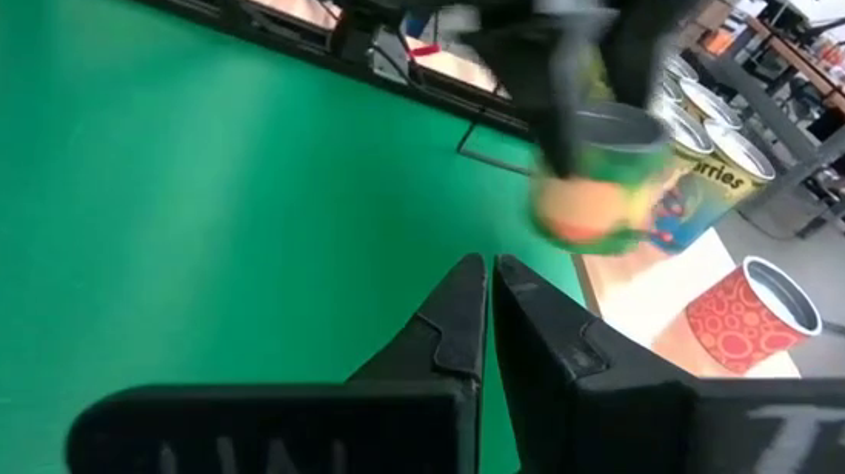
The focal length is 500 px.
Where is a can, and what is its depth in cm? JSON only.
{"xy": [733, 173], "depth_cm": 37.9}
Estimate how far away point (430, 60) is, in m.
0.794
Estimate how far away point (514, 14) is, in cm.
17.0
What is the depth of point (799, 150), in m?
2.965
